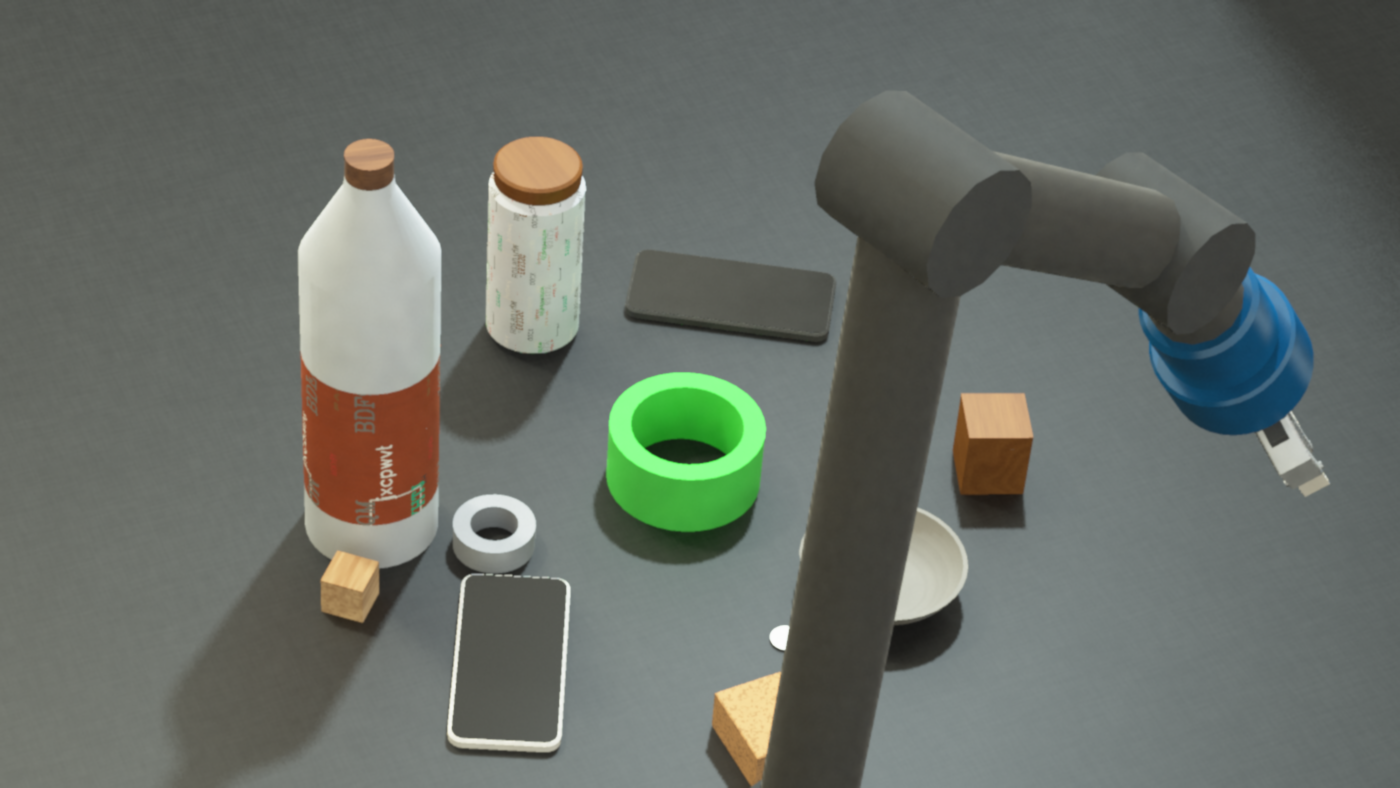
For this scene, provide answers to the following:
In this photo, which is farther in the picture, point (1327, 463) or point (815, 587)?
point (1327, 463)

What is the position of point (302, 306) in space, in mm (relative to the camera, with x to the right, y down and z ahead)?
(-246, -54, 2081)

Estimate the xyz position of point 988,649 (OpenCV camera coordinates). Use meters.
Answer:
(0.187, 0.166, 2.179)

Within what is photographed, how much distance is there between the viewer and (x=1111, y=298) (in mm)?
2445

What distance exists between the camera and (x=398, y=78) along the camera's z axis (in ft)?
8.484

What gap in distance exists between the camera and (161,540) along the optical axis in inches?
86.83

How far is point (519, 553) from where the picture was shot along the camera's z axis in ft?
7.212

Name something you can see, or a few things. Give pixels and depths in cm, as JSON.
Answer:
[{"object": "block", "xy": [350, 586], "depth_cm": 214.6}]

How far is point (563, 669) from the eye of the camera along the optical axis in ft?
6.996

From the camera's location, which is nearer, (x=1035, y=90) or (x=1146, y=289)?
(x=1146, y=289)

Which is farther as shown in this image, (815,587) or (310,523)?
(310,523)

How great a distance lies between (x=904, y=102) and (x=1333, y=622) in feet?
2.749

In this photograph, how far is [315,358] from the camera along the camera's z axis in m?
2.092

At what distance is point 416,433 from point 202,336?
286 millimetres

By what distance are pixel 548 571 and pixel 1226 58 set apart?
31.28 inches

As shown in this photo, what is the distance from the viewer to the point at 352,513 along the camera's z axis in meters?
2.165

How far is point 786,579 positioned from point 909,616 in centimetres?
9.8

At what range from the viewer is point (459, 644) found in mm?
2142
